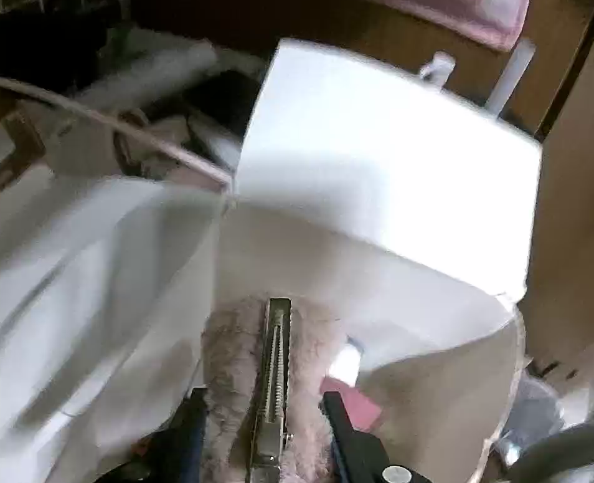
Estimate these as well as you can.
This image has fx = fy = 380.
**Question:** Of the surface at [210, 179] and the surface at [441, 388], which is a longer way from the camera?
**Answer:** The surface at [210, 179]

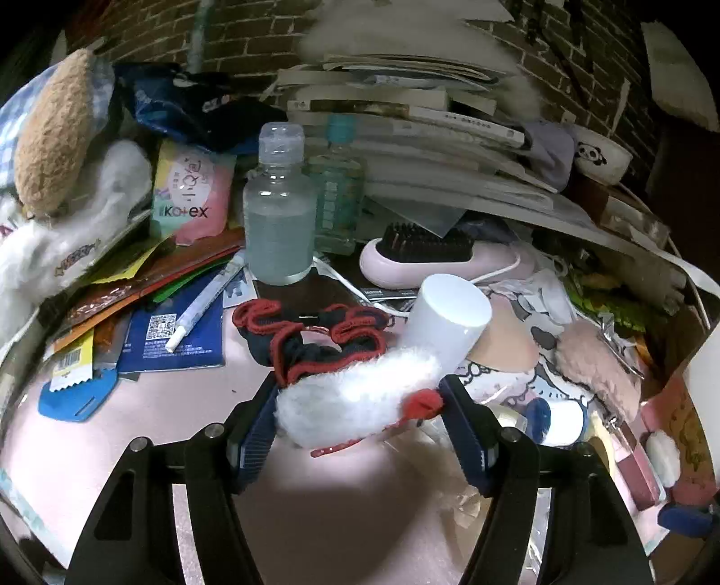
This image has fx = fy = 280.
**Question:** Of the surface at [480, 236] and the surface at [387, 364], which is a longer way from the camera?
**Answer:** The surface at [480, 236]

